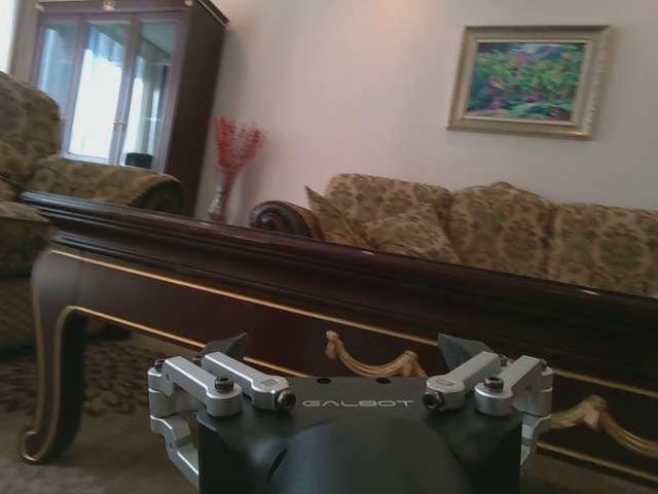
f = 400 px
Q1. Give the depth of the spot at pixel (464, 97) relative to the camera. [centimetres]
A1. roughly 250.4 cm

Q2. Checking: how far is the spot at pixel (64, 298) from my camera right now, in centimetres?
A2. roughly 74.4 cm

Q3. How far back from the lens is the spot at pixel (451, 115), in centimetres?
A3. roughly 252.7 cm

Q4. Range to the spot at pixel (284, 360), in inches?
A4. roughly 23.3 in

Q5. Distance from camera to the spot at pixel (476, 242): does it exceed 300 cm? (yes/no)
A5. no

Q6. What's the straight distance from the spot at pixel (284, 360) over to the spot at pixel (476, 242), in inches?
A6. roughly 70.4 in

